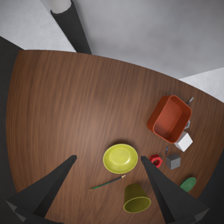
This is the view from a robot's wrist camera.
(1) how far is it the nut at (x=157, y=162) to the cube at (x=183, y=141)
Options: 0.11 meters | 0.19 meters
Solution: 0.11 meters
(2) So is the bolt at (x=190, y=101) further from the camera than 0.5 meters, would you say?
Options: Yes | No
Solution: No
(3) Taking depth into account, what's the distance between the tray at (x=169, y=118) and the bolt at (x=190, y=101)?
Options: 0.09 meters | 0.14 meters
Solution: 0.09 meters
(4) Please compute the straight-line distance between the cup at (x=137, y=203) and the bowl at (x=120, y=158).
Options: 0.07 meters | 0.11 meters | 0.31 meters | 0.18 meters
Solution: 0.18 meters
(5) How far is the block at (x=173, y=161) from me, looking through this camera?
Options: 0.13 meters | 0.64 meters | 0.29 meters
Solution: 0.29 meters
(6) Say the depth of the spot at pixel (x=127, y=135).
Options: 0.32 meters | 0.53 meters | 1.52 meters | 0.90 meters
Solution: 0.32 meters
(7) How far apart, point to point, are the pencil at (x=106, y=183) and the block at (x=173, y=161)?
Options: 0.32 meters | 0.46 meters | 0.22 meters | 0.67 meters
Solution: 0.22 meters
(8) Less than 0.1 meters between the lens and the bowl at (x=120, y=158)?
Options: No | Yes
Solution: No
